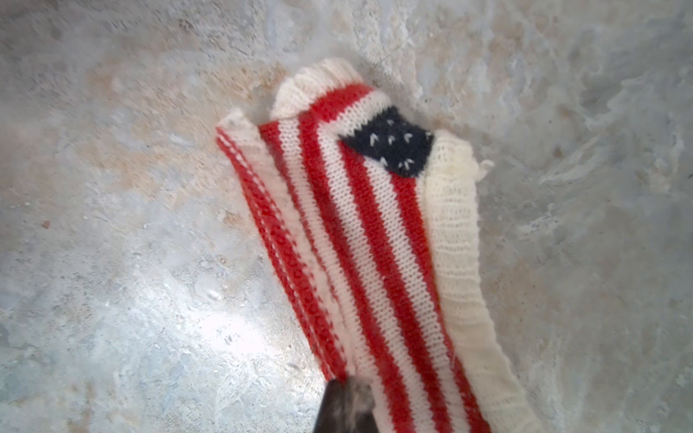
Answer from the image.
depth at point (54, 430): 5.5 inches
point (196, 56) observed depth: 5.4 inches
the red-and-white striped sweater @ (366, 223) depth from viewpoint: 5.2 inches
